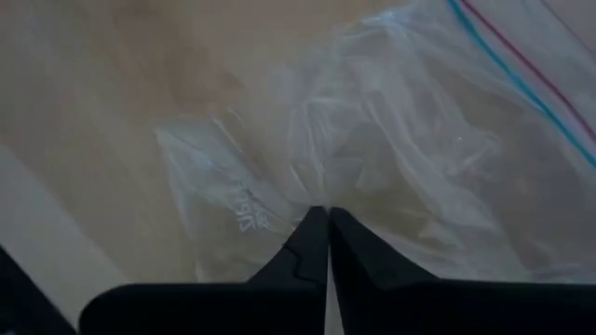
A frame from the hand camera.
the spot at (574, 153) depth (from camera) (centimeters):
9.6
measured depth of the spot at (369, 102) (centimeters):
10.6
the spot at (521, 172) depth estimate (centimeters):
10.1
range to the spot at (289, 45) (centimeters):
10.8
distance camera to the spot at (575, 36) (centimeters):
9.5
Distance (the spot at (575, 36), the spot at (133, 117)) (centimeters):
15.0
point-to-point distance the spot at (574, 153)–the spot at (521, 172) (centimeters):
1.5
d(the spot at (369, 102), the spot at (289, 45)) (centimeters):
3.5
